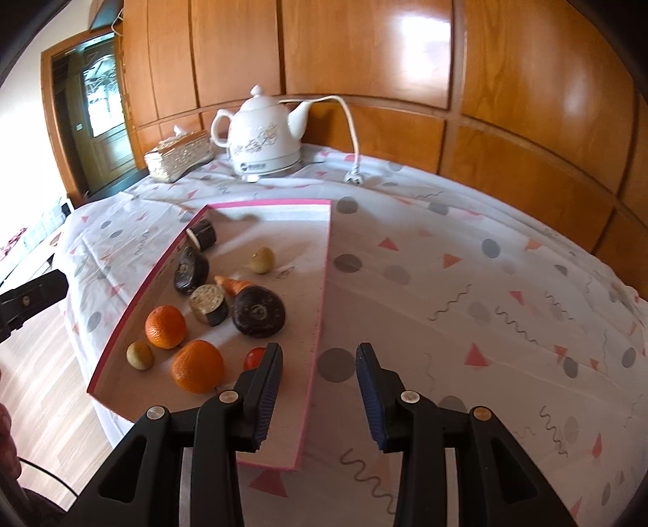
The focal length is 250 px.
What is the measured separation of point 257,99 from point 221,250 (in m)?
0.332

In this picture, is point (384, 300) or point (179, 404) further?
point (384, 300)

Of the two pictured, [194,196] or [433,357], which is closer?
[433,357]

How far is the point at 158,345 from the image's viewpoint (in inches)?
6.99

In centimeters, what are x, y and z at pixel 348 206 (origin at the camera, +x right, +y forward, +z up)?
(4.3, 34.7, 11.2)

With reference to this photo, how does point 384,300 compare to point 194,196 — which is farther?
point 194,196

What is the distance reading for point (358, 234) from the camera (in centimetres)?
31.1

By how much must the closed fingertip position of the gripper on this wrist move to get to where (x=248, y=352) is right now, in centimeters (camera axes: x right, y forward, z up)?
(-5.3, 4.8, -1.6)

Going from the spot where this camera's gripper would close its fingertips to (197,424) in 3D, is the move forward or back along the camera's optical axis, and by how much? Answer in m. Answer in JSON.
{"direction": "back", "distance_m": 0.069}

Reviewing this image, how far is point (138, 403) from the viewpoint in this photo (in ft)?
0.502

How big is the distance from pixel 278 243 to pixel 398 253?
0.145 m

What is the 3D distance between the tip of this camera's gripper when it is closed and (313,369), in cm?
3.0

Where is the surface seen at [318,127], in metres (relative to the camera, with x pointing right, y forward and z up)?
(0.000, 0.485, 0.351)

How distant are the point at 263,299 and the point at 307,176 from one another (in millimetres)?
336

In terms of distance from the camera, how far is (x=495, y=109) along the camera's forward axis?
10.31 inches

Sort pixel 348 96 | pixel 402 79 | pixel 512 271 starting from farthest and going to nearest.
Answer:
pixel 348 96, pixel 402 79, pixel 512 271

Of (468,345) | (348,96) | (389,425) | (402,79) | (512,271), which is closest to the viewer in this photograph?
(389,425)

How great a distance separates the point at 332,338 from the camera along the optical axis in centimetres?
20.7

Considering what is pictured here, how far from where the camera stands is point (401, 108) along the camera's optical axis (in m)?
0.369

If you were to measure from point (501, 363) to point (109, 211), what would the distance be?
2.687 ft

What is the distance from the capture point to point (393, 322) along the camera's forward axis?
8.62 inches

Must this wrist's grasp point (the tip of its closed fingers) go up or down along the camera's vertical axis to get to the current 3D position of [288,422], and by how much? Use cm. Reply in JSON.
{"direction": "down", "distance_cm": 6.0}

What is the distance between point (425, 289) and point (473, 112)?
1.119 ft

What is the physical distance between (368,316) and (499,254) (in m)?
0.230

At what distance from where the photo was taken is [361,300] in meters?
0.236

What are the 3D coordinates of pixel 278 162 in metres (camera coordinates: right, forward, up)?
(-0.079, 0.445, 0.237)

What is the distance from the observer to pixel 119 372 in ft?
0.551
